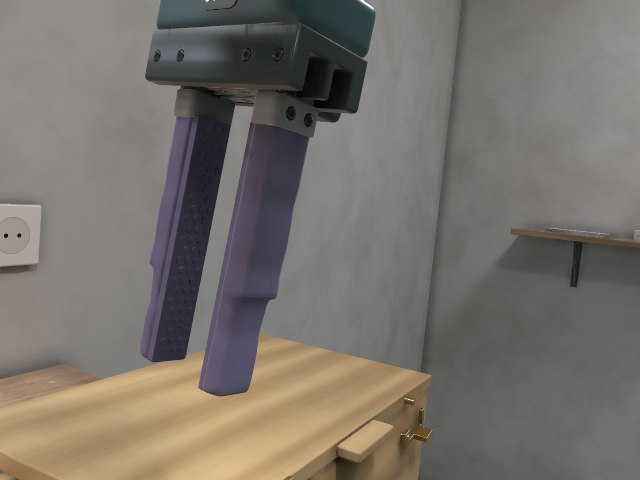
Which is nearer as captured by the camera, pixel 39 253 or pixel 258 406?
pixel 258 406

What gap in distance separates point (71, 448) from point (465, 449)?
2.300 meters

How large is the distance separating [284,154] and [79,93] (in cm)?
76.4

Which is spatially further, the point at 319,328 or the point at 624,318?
the point at 624,318

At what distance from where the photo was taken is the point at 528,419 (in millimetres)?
2264

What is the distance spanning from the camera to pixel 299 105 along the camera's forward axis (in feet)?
0.665

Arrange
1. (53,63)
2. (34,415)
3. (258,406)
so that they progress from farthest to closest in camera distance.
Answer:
(53,63), (258,406), (34,415)

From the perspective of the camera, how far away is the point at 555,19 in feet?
7.167

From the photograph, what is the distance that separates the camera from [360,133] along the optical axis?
1694 mm

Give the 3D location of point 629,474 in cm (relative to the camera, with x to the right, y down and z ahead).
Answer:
(111.8, 84.7, 209.8)

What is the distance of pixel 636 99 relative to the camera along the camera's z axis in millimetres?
2061

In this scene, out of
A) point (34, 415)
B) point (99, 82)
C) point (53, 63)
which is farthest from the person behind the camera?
point (99, 82)

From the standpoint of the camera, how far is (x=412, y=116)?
203.7 cm

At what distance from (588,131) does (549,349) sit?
0.830 meters

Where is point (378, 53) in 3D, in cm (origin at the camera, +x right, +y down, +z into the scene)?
(17.5, -55.7, 173.5)

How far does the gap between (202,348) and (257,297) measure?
1.018m

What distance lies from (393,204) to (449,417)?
1006 millimetres

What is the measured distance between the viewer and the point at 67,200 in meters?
0.864

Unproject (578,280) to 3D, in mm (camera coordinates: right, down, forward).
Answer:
(964, 151, 2166)

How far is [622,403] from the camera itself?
2.104 meters

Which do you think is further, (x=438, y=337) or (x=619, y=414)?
(x=438, y=337)

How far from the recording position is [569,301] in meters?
2.182

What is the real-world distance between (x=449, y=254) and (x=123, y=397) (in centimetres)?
209.0
